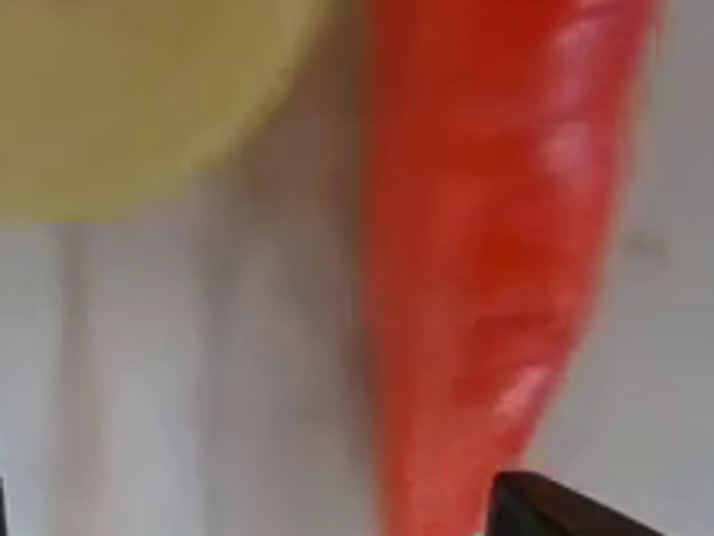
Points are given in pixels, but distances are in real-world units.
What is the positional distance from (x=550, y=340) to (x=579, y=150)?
0.075 ft

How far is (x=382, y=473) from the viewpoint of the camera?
5.57 inches

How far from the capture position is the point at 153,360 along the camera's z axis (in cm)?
14.2

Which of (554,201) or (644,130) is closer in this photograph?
(554,201)

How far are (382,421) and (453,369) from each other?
0.025 metres

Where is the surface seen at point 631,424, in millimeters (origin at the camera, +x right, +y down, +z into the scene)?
(39, 23, 161)

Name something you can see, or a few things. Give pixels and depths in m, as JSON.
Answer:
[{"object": "orange carrot", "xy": [525, 114], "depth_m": 0.120}]

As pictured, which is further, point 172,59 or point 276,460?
point 276,460

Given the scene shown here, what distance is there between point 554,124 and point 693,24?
35 millimetres

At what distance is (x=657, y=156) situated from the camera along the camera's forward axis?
0.489 feet

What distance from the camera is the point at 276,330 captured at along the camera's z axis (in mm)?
145

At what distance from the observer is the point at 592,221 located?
0.417 feet

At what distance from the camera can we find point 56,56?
12.7 centimetres

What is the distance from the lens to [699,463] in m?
0.166

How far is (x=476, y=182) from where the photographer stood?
122 millimetres

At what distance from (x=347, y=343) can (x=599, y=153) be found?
43mm

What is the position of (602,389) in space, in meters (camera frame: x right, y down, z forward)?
(0.034, 0.018, 0.158)
